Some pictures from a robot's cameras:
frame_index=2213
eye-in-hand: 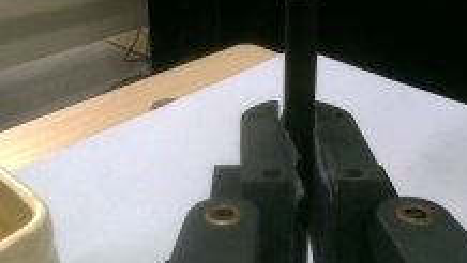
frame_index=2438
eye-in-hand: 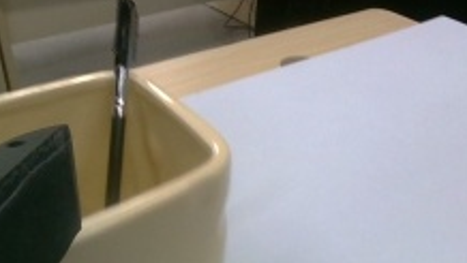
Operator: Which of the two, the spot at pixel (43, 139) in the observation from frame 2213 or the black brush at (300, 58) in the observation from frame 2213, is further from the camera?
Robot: The farther one is the spot at pixel (43, 139) in the observation from frame 2213.
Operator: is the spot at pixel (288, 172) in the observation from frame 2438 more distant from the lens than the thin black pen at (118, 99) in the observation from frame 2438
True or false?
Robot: True
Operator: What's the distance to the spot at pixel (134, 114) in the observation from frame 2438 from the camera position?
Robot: Its depth is about 0.203 m.
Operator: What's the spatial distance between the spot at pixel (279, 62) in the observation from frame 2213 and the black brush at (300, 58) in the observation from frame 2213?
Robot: My estimate is 0.583 m.
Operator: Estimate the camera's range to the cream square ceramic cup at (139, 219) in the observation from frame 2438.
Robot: Looks like 0.135 m.
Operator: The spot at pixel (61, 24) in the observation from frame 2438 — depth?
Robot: 1.442 m.
